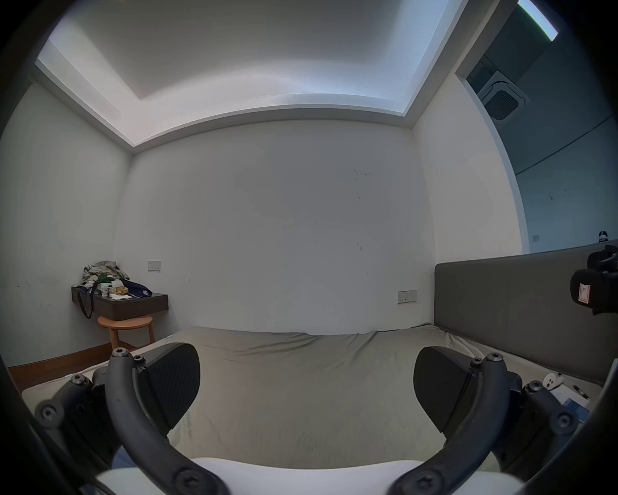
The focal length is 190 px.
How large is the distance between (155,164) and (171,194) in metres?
0.56

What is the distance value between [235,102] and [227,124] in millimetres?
271

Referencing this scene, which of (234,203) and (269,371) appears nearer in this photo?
(269,371)

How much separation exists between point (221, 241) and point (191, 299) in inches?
21.96

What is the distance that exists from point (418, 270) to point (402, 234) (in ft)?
1.05

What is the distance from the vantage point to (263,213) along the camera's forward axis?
1.44m

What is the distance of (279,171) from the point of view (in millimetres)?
1484

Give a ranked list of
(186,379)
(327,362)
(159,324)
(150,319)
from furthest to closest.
(159,324)
(150,319)
(327,362)
(186,379)

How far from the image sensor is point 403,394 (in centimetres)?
51.5

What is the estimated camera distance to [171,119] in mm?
1515

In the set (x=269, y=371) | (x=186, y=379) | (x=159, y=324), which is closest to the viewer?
(x=186, y=379)

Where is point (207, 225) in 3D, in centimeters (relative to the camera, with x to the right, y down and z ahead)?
(-83.7, -18.6, 143.4)

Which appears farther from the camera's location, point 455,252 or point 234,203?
point 234,203

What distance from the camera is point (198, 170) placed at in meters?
1.50

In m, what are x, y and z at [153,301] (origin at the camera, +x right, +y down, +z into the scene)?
(-1.240, 0.424, 1.154)

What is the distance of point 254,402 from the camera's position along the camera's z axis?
20.37 inches

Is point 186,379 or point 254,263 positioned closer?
point 186,379

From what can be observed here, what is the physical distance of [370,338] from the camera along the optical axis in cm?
118.0

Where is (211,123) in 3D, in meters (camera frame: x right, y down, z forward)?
(-0.944, -1.218, 1.457)

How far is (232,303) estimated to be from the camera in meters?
1.36

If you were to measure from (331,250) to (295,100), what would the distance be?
1.47 metres

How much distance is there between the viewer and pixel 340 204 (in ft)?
4.73

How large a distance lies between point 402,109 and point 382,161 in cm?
71.7
